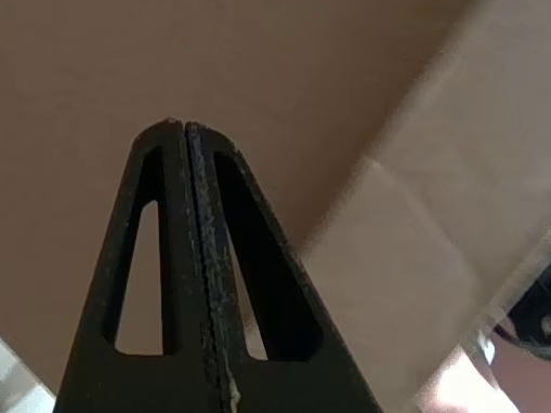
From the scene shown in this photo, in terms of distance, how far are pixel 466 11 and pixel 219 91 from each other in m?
0.054

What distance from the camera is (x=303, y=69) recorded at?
6.27 inches

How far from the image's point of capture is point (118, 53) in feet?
0.546

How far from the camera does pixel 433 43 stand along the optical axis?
15.5 cm

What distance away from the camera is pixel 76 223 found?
0.173 meters

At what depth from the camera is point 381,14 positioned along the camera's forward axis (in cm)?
15.5

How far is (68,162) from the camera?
171mm

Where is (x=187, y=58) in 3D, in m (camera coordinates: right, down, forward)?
(-0.021, -0.035, 0.163)

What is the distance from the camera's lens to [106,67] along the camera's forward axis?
0.548 feet

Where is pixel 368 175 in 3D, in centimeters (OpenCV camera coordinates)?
(1.9, -0.7, 16.1)

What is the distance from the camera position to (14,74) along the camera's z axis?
0.171m

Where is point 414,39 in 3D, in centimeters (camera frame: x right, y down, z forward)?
(2.8, -3.5, 15.5)

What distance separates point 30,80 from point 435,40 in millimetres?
96

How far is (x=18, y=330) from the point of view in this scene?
0.593ft
